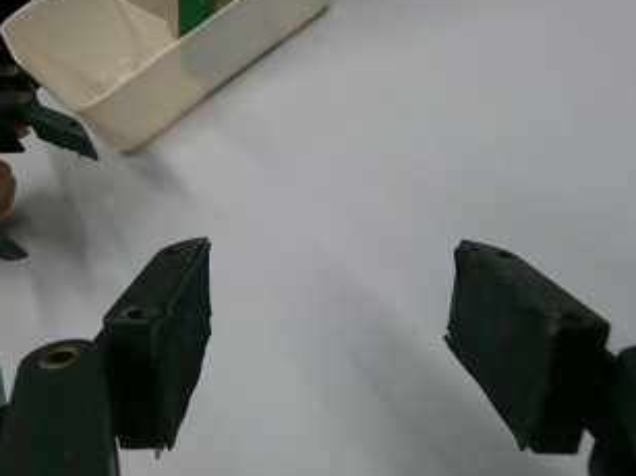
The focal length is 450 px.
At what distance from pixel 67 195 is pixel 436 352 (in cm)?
29.7

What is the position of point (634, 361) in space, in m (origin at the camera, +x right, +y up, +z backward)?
(0.046, -0.018, -0.068)

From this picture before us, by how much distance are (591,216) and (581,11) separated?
0.144m

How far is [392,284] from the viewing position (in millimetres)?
193

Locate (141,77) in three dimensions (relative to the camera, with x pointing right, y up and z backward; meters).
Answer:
(-0.120, 0.109, -0.297)

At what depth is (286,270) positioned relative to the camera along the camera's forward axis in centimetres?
21.7

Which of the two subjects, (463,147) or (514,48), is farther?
(514,48)

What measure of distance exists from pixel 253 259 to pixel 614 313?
0.493 feet

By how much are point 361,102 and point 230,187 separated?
0.094 metres

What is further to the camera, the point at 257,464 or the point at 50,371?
the point at 257,464

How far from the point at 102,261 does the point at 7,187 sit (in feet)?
0.332

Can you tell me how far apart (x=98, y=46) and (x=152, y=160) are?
6.20 inches

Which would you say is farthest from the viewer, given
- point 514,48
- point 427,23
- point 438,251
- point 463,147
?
point 427,23

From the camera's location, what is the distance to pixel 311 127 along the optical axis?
0.277 metres

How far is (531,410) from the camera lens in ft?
0.253

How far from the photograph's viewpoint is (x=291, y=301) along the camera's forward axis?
0.205 metres

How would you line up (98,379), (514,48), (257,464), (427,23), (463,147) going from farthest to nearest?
(427,23) → (514,48) → (463,147) → (257,464) → (98,379)

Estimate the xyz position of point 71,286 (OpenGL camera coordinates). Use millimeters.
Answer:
(-151, -30, -265)

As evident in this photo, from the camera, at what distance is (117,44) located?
39.8 centimetres

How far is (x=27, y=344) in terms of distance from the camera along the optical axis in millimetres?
247

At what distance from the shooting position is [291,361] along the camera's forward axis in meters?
0.187

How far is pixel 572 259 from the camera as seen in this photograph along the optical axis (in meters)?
0.174
